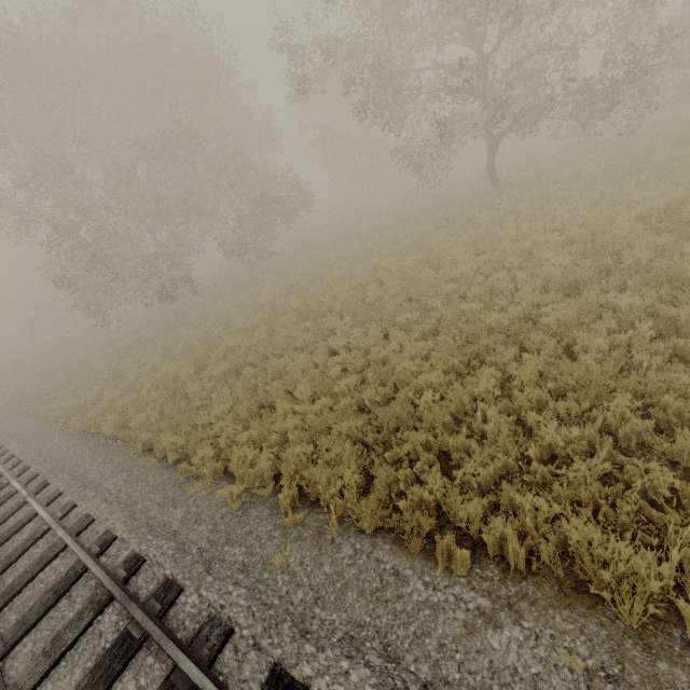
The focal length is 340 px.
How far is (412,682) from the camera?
3.15m

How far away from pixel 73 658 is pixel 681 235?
525 inches

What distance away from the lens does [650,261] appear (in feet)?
24.8

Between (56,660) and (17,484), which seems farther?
(17,484)

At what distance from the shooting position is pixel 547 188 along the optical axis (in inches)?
531

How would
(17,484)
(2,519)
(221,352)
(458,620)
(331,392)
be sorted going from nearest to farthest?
(458,620), (331,392), (2,519), (17,484), (221,352)

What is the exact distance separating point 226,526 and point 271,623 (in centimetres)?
202

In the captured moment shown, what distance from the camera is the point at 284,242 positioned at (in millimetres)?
30969

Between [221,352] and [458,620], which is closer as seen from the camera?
[458,620]

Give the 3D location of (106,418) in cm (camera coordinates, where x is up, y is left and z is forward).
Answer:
(-255, 824, 1191)

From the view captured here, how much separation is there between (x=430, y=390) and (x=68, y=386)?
64.0 ft

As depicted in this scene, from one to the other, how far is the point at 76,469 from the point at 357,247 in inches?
565

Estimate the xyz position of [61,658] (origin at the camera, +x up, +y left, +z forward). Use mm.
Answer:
(-4298, 3884, 4734)

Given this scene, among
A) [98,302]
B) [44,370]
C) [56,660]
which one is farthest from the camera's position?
[44,370]

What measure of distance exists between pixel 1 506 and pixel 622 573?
542 inches

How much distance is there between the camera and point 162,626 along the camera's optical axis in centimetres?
443

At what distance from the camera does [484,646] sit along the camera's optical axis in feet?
10.5

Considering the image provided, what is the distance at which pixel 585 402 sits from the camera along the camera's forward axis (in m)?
4.92

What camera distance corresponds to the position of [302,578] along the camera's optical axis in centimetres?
444

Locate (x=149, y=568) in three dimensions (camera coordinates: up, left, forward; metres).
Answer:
(-3.52, 3.08, 5.43)

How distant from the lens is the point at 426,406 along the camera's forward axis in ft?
21.1

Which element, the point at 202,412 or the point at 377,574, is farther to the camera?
the point at 202,412

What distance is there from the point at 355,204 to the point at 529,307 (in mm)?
27149
